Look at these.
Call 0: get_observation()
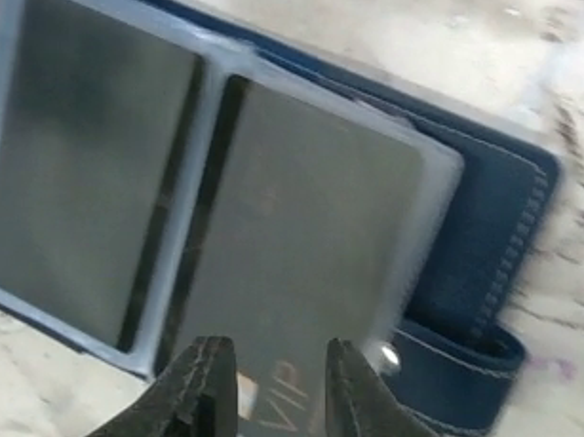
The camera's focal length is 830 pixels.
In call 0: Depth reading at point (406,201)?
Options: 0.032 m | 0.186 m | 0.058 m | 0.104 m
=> 0.186 m
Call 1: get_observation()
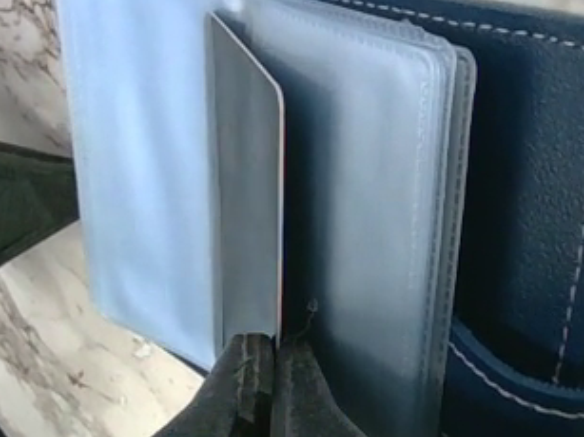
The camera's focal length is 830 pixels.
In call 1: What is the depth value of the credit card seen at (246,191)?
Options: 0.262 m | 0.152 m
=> 0.152 m
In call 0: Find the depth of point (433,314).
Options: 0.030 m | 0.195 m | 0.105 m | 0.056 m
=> 0.195 m
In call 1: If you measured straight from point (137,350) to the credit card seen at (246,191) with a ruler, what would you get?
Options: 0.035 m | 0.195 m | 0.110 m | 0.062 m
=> 0.110 m
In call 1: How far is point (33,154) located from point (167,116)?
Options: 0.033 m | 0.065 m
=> 0.065 m
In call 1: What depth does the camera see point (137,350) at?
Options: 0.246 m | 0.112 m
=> 0.246 m
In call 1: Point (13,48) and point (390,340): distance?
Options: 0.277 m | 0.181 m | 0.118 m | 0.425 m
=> 0.181 m
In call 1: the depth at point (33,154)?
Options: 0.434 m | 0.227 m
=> 0.227 m
